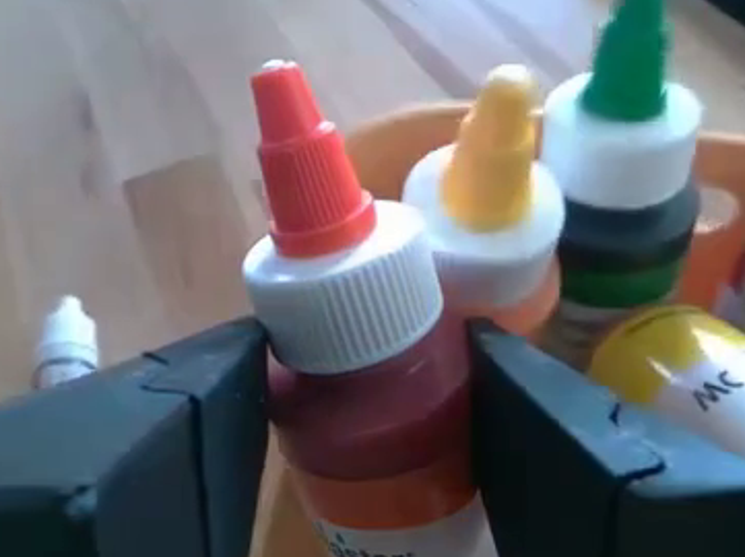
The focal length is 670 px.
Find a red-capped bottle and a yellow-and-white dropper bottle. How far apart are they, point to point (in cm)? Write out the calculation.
Red-capped bottle: at (370, 355), depth ~ 8.9 cm
Yellow-and-white dropper bottle: at (486, 194), depth ~ 10.4 cm
Gap in the image plane ~ 2.9 cm
Depth gap = 10.4 - 8.9 = 1.5 cm
Distance = sqrt(gap in the image plane**2 + depth gap**2) = sqrt(2.9**2 + 1.5**2) = 3.3 cm
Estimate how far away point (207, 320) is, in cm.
21.4
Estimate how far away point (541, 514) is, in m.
0.07
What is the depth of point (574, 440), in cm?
6.7
